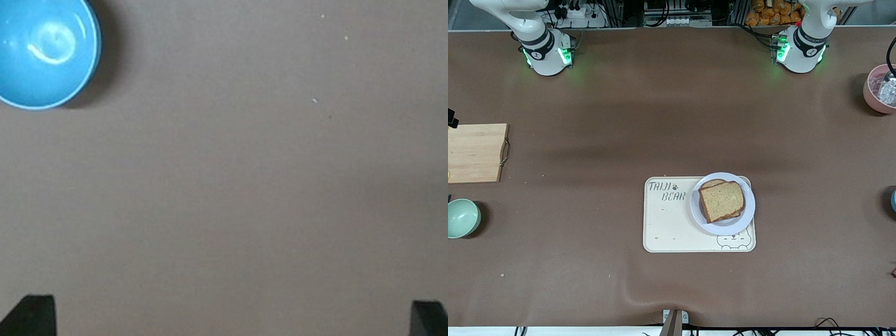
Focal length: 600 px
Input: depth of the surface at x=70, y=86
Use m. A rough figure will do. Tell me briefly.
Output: Approximately 0.62m.
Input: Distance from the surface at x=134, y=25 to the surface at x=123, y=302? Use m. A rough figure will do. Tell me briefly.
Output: About 0.30m, straight-line.
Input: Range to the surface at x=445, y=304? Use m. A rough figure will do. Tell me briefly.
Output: Around 0.63m.
